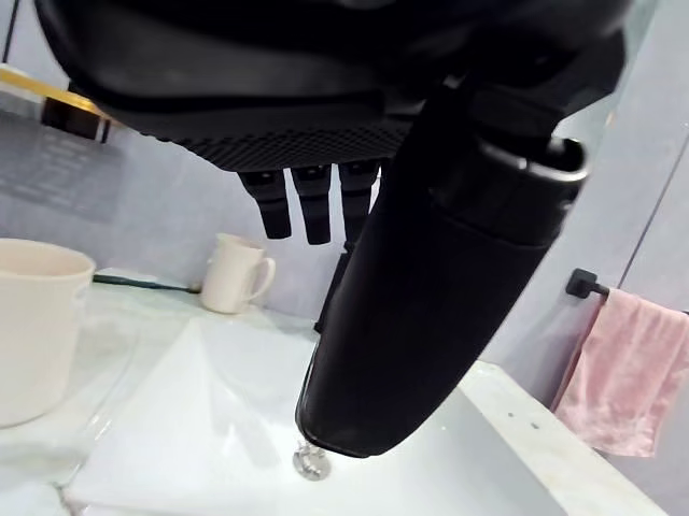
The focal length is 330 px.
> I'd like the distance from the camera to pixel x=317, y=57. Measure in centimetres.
4.5 cm from the camera.
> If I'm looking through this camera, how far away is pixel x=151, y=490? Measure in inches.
8.3 in from the camera.
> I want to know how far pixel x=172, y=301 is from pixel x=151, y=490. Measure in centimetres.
About 34.5 cm.
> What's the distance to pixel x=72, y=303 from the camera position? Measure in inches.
Estimated at 8.9 in.
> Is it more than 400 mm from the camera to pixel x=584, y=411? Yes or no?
Yes.
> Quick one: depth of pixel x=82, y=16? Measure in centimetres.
3.8 cm or so.
